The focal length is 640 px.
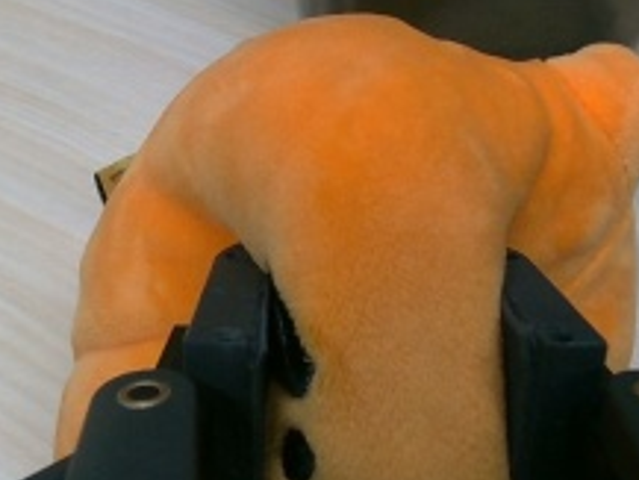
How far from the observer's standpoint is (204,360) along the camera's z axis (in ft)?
0.238

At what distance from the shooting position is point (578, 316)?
78 mm

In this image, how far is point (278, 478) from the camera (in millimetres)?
78

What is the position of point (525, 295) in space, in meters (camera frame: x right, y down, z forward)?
(0.027, 0.007, 0.083)

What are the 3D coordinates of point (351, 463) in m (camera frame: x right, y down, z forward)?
(0.004, 0.026, 0.074)

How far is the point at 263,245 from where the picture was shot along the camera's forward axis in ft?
0.277

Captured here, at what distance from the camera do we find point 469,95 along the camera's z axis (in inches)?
3.43

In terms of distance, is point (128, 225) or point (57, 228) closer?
point (128, 225)

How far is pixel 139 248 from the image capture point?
0.105 meters

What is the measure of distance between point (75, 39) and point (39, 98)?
3.1 centimetres

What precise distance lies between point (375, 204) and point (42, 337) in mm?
156

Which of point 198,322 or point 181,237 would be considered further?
point 181,237

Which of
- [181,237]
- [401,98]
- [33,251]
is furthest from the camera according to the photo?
[33,251]

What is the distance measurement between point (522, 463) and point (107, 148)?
194 millimetres

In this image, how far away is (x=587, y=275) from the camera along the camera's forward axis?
0.115 meters

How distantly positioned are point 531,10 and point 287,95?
5.78 inches

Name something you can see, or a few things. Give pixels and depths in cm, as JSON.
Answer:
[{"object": "orange plush toy", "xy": [381, 216], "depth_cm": 7.7}]

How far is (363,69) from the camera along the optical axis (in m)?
0.084
